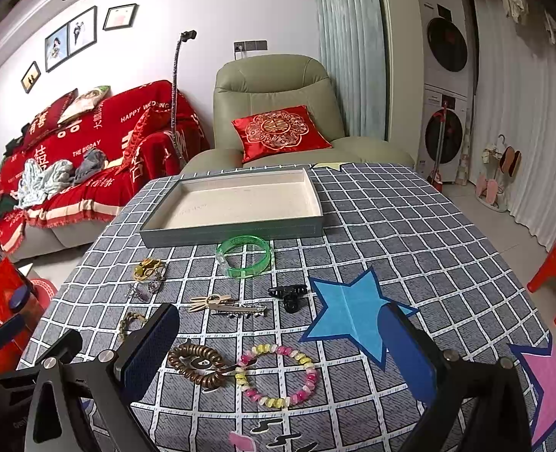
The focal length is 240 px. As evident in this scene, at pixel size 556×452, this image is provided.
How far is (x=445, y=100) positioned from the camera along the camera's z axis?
4.386ft

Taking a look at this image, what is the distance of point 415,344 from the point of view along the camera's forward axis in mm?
66

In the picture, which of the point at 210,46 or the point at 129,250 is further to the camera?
the point at 210,46

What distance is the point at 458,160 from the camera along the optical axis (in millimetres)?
1673

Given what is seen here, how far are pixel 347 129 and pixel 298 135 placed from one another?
53.5cm

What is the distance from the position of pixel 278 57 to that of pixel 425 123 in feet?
3.88

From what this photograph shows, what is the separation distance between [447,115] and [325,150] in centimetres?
140.6

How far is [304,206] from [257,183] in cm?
14.2

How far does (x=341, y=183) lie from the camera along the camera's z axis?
1.669ft

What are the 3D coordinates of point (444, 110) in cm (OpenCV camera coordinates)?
(117.8, -83.9, 121.5)

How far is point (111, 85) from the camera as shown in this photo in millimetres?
1342

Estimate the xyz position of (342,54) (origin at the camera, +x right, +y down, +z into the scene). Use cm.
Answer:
(41.0, -109.9, 116.9)

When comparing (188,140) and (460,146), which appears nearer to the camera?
(188,140)

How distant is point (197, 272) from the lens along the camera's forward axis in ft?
0.98

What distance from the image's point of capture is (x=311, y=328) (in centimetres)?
22.0

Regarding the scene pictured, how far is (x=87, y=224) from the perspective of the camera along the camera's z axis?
3.321ft

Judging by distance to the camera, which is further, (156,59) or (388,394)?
(156,59)

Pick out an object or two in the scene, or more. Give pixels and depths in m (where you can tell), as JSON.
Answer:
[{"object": "nearby bead bracelet", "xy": [278, 375]}, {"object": "bare tray", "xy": [242, 228], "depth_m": 0.332}]
